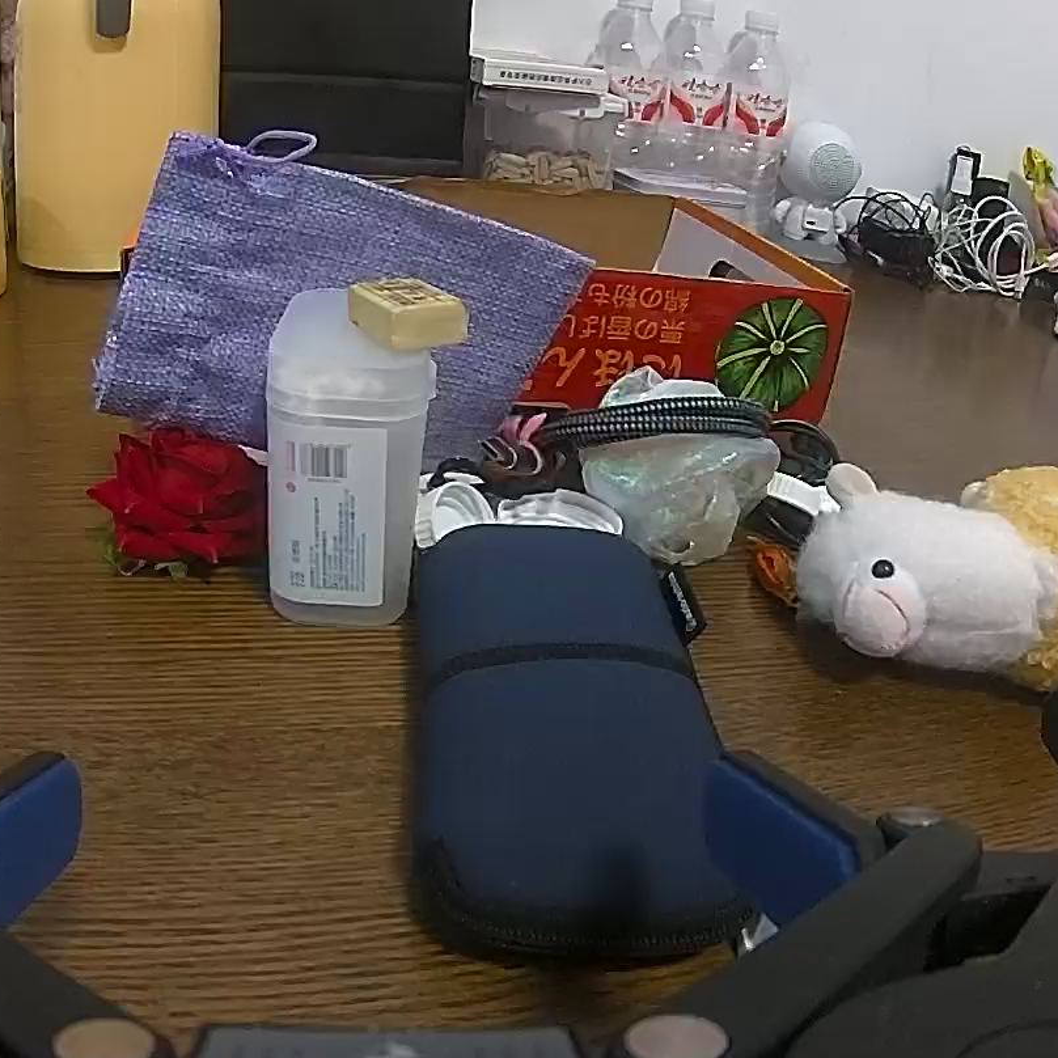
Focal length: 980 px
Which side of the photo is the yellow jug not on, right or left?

Right

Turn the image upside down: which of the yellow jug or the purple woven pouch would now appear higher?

The purple woven pouch

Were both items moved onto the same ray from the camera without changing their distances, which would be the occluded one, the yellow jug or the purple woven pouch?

The yellow jug

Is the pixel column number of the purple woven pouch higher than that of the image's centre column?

No

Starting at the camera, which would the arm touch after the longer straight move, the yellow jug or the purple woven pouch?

The yellow jug

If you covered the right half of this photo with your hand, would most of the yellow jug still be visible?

Yes

